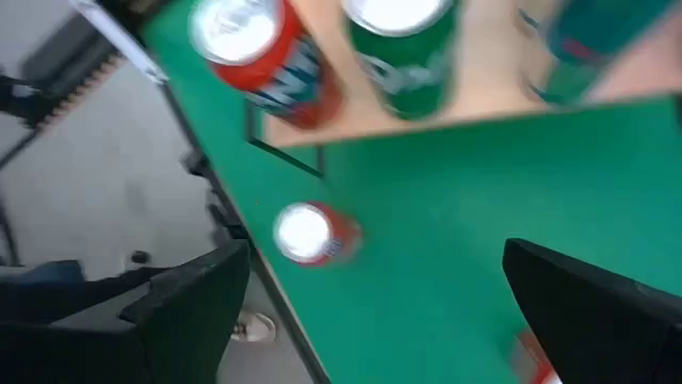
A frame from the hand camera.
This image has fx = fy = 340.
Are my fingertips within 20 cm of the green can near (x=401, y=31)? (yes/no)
Yes.
